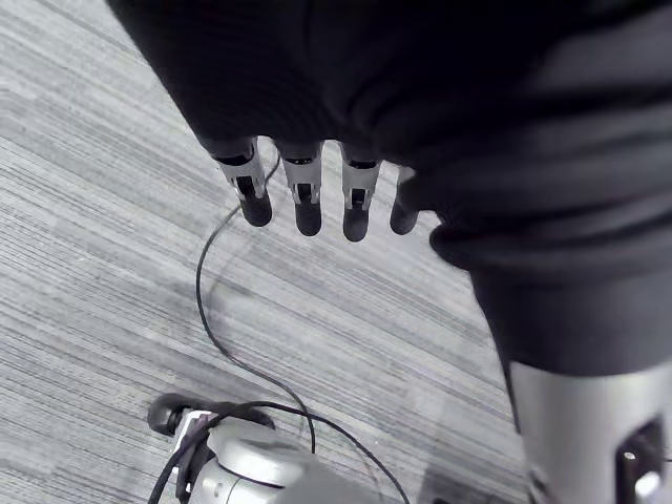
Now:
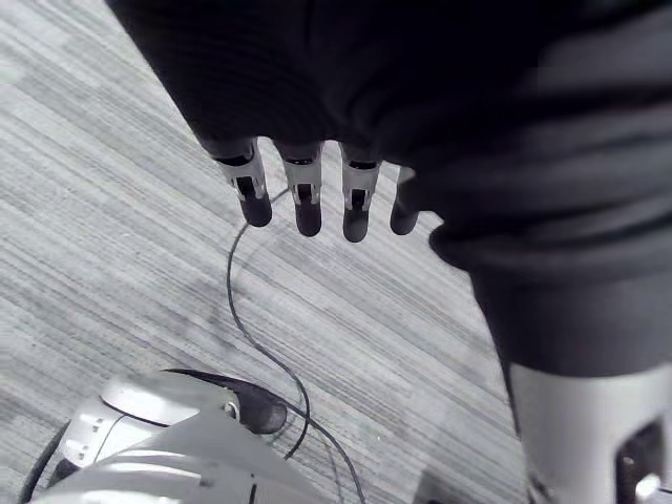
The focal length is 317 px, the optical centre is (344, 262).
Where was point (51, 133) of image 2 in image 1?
out of view
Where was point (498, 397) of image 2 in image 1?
[495, 384]
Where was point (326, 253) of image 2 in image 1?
[305, 257]
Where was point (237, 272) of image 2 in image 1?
[211, 286]
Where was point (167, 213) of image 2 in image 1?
[126, 231]
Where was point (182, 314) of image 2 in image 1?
[153, 339]
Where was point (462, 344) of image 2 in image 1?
[454, 336]
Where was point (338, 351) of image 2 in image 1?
[326, 357]
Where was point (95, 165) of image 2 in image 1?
[39, 186]
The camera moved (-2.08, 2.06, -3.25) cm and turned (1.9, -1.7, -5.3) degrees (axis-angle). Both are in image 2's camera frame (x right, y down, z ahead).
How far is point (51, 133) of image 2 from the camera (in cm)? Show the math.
In image 1: out of view, so can't triangulate
Depth: about 51.9 cm
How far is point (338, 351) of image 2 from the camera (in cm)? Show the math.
In image 1: (326, 357)
Lens distortion: small
Corrected for the turn = (326, 357) rotated by (-1.9, 1.7, 5.3) degrees = (326, 367)
Disparity in y = 367 - 351 = 16 px
Pixels from centre = 367 - 262 = 105 px
Depth = (focal length * move down - pixels from centre * move ahead) / disparity = (317 * 2.06 - 105 * (-3.25)) / 16 = (653.02 - (-341.25)) / 16 = 994.27 / 16 = 62.1 cm
